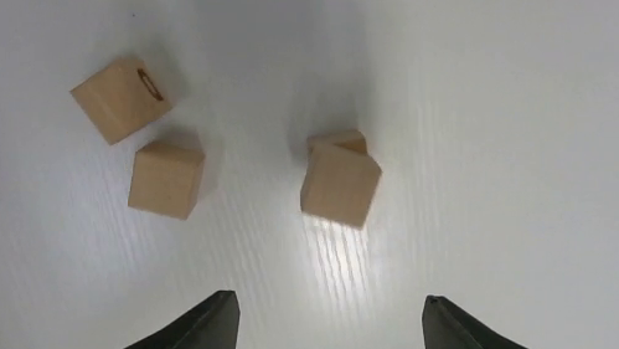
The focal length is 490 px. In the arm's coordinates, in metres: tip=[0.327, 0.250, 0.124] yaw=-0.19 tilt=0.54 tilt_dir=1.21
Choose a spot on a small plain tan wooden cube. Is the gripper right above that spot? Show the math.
Small plain tan wooden cube: pixel (352, 138)
Spot straight below the gripper: (303, 199)
Error right in the picture ≈ 0.025 m
Error up in the picture ≈ 0.036 m
Picture right, in the arm's axes = (cos(yaw), sin(yaw)) = (cos(-0.19), sin(-0.19)) = (0.982, -0.189)
Picture up, in the arm's axes = (-sin(yaw), cos(yaw)) = (0.189, 0.982)
Move = error right × picture right + error up × picture up = 0.025 × (0.982, -0.189) + 0.036 × (0.189, 0.982) = (0.031, 0.031) m
Goal = tip + move = (0.327, 0.250) + (0.031, 0.031) = (0.358, 0.281) m
Length of the move = √(0.031² + 0.031²) = 0.044 m
Lined up (within 0.02 m)? 0.044 ≥ 0.02, so no
